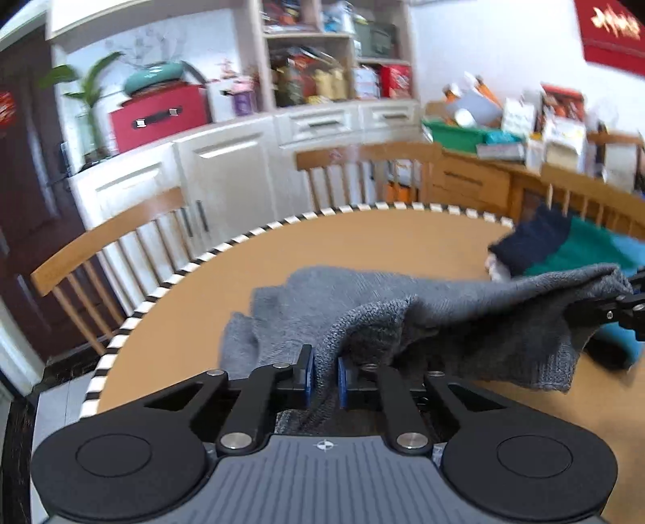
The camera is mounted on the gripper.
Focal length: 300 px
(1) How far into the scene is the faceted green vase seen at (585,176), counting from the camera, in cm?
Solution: Not in frame.
(2) How much distance separates the camera from the spot at pixel (197,317), in cm?
Solution: 44.2
(3) Estimate the distance between the camera and the spot at pixel (193,227). Use cm.
Solution: 114.4
(4) Can you see a round wooden table? Answer yes or no.
Solution: Yes.
